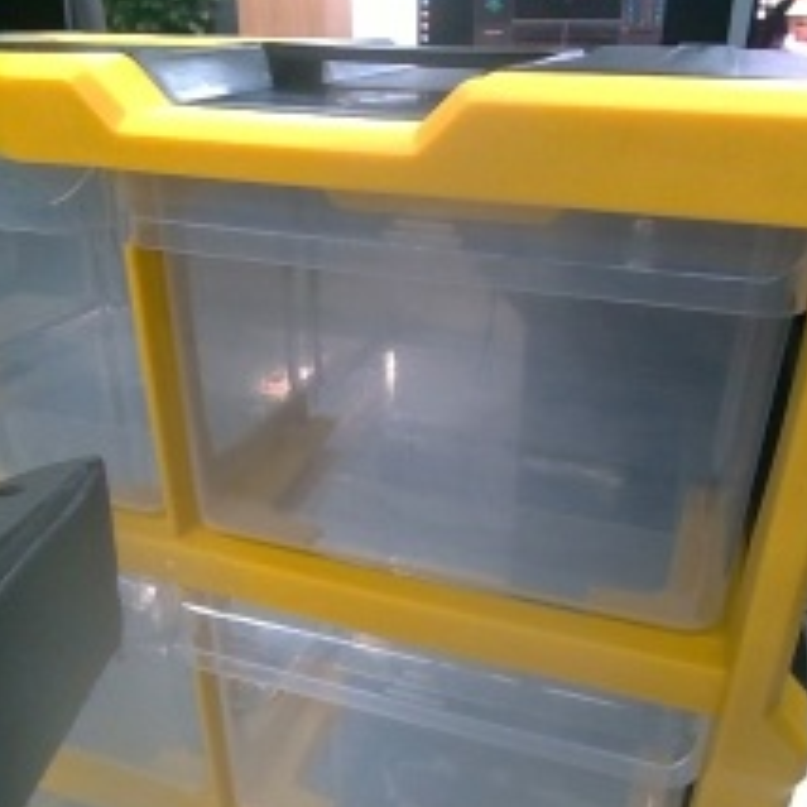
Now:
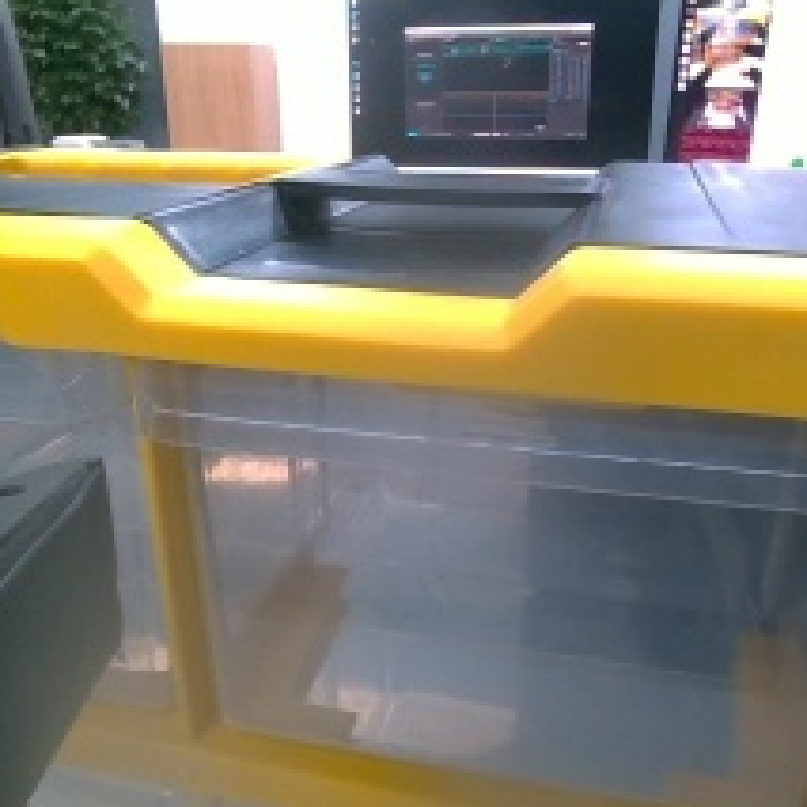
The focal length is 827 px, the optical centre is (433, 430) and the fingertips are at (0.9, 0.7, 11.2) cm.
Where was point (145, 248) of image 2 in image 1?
[127, 77]
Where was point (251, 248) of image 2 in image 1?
[233, 93]
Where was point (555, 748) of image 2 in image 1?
[495, 558]
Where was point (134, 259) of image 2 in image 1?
[115, 84]
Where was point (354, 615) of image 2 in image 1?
[336, 461]
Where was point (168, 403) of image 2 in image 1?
[147, 212]
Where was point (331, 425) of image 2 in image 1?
[284, 231]
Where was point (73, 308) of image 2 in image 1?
[63, 126]
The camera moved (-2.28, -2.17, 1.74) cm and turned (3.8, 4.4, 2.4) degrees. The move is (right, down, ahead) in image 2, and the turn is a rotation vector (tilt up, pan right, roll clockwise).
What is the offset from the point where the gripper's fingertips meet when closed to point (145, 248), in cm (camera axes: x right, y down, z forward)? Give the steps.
Match in image 1: (127, 77)
Lens distortion: small
Corrected for the turn = (127, 77) rotated by (-3.8, -4.4, -2.4) degrees = (48, 144)
Shift in y = 144 − 248 = -104 px
Pixels from centre = 144 − 430 = -286 px
Depth = (focal length × move down − pixels from centre × move ahead) / shift = (827 × (-2.17) − (-286) × 1.74) / (-104) = (-1794.59 − (-497.64)) / (-104) = -1296.95 / (-104) = 12.5 cm
Right of the camera = (x − centre x) × depth / focal length = (145 − 433) × 12.5 / 827 = -4.4 cm
Down from the camera = (y − centre y) × depth / focal length = (248 − 430) × 12.5 / 827 = -2.8 cm
Offset = (right, down, depth) − fingertips = (-4.4, -2.8, 12.5) − (0.9, 0.7, 11.2) = (-5.3, -3.5, 1.3) cm
Between the fingers? no
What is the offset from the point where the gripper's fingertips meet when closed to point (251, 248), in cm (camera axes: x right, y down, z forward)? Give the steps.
Match in image 1: (233, 93)
Lens distortion: small
Corrected for the turn = (233, 93) rotated by (-3.8, -4.4, -2.4) degrees = (157, 159)
Shift in x = 157 − 251 = -94 px
Pixels from centre = 157 − 433 = -276 px
Depth = (focal length × move right − pixels from centre × move ahead) / shift = (827 × (-2.28) − (-276) × 1.74) / (-94) = (-1885.56 − (-480.24)) / (-94) = -1405.32 / (-94) = 15.0 cm
Right of the camera = (x − centre x) × depth / focal length = (251 − 433) × 15.0 / 827 = -3.3 cm
Down from the camera = (y − centre y) × depth / focal length = (248 − 430) × 15.0 / 827 = -3.3 cm
Offset = (right, down, depth) − fingertips = (-3.3, -3.3, 15.0) − (0.9, 0.7, 11.2) = (-4.2, -4.0, 3.8) cm
Between the fingers? no
